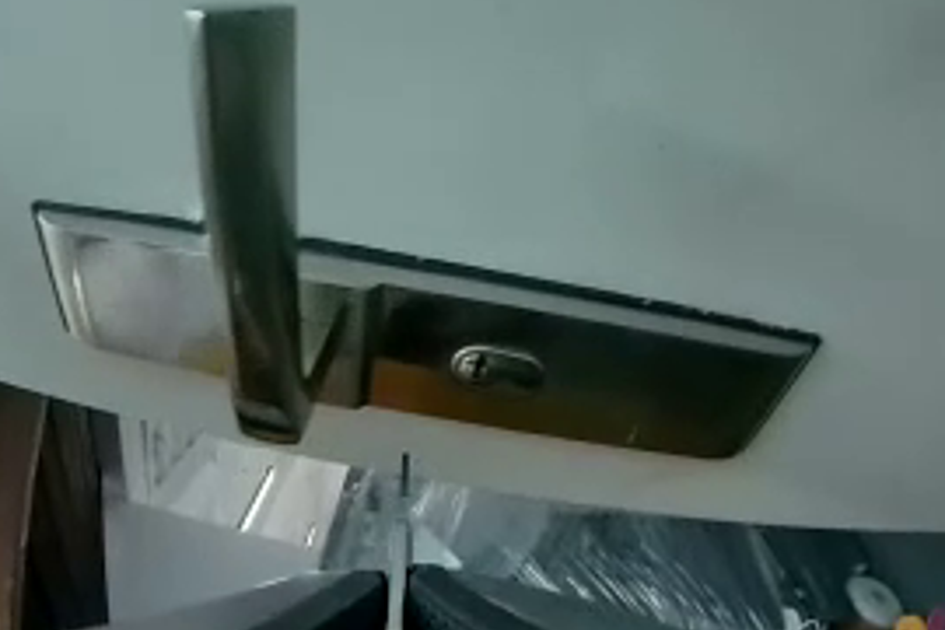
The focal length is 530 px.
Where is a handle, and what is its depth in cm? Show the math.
Location: (246, 218)
Edge pixels: (208, 228), (295, 223)
Size in the image = sqrt((295 - 208)^2 + (228 - 223)^2) = 87 px
Physical size: about 2.1 cm
Depth = focal length * physical size / size in the image = 530 * 2.1 / 87 = 12.8 cm
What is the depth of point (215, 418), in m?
0.251
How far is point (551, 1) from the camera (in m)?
0.127
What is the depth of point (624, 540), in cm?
80.2
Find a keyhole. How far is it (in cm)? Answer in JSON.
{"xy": [498, 369], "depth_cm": 19.7}
